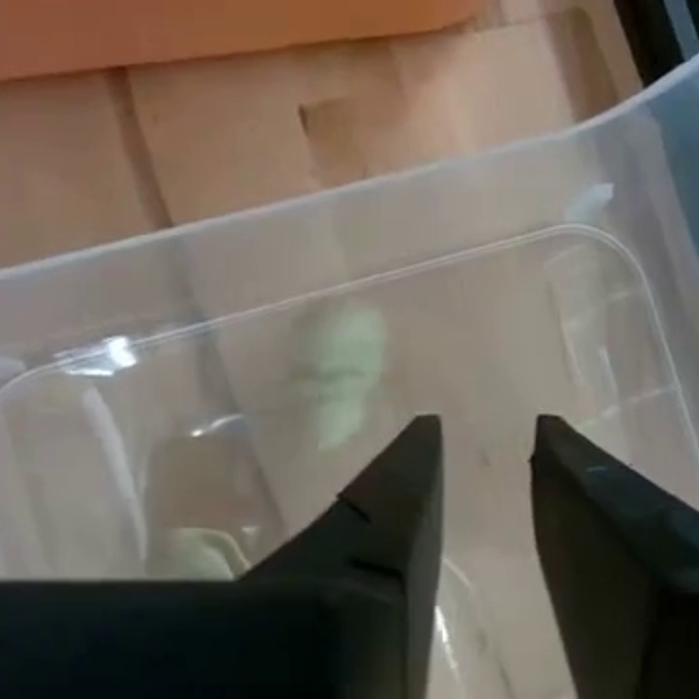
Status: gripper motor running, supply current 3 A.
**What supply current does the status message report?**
3 A

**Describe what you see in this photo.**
A clear plastic container sits on a light wooden surface, with the dark jaws of a gripper reaching over it from the bottom of the picture. There is a blurry pale green shape near the middle and another pale object partly hidden behind the gripper. Part of something orange shows along the top edge.

**Is the point near (334, 369) on the gripper's right or left side?**
Should be left.

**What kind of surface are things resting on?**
A light brown wooden surface

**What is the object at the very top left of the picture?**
A flat-sided orange object, only partly in view

